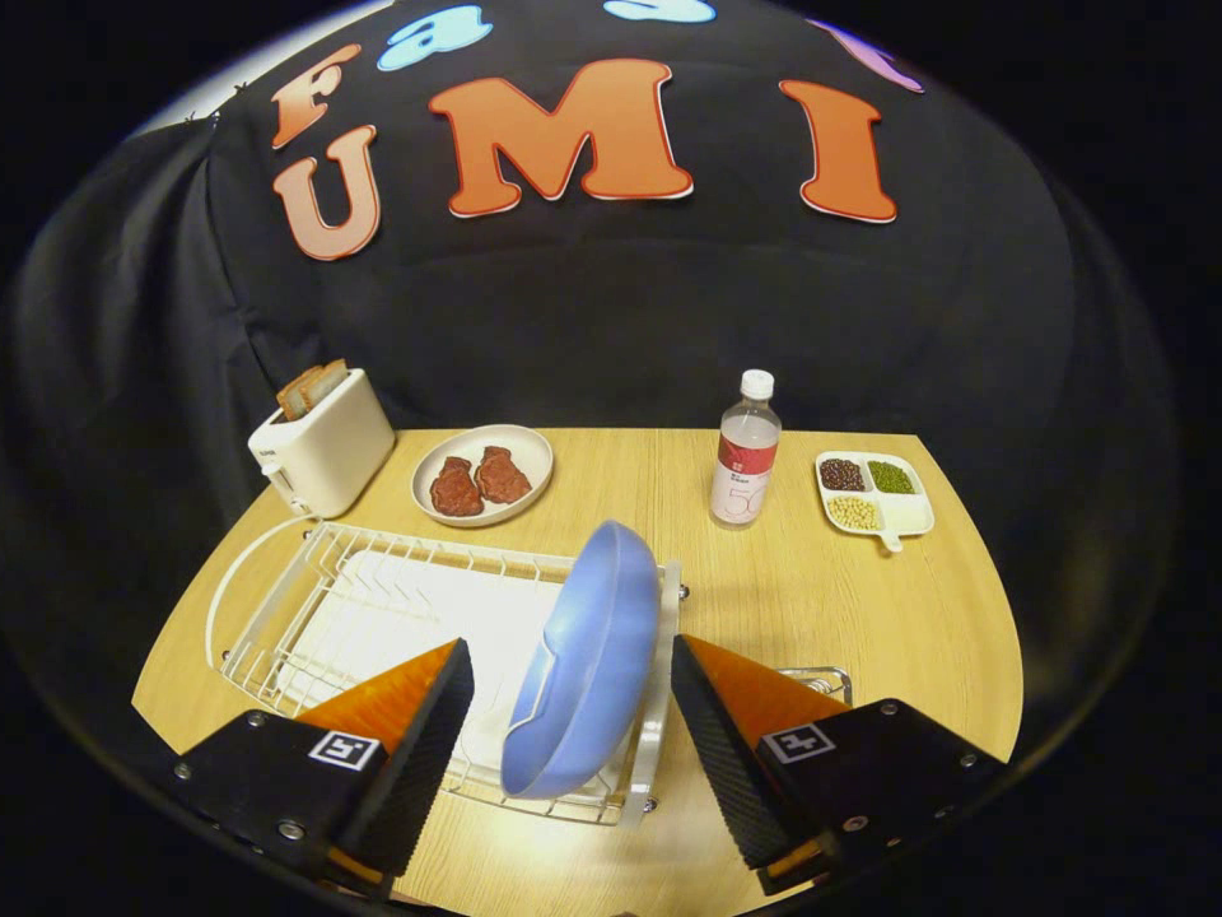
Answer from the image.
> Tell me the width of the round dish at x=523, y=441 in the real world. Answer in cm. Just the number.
19.4
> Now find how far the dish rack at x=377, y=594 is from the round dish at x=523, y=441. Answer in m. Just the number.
0.309
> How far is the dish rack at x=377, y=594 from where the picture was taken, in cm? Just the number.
40.1
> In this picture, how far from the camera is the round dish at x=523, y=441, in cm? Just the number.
58.6
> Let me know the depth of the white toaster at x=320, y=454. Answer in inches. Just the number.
18.5
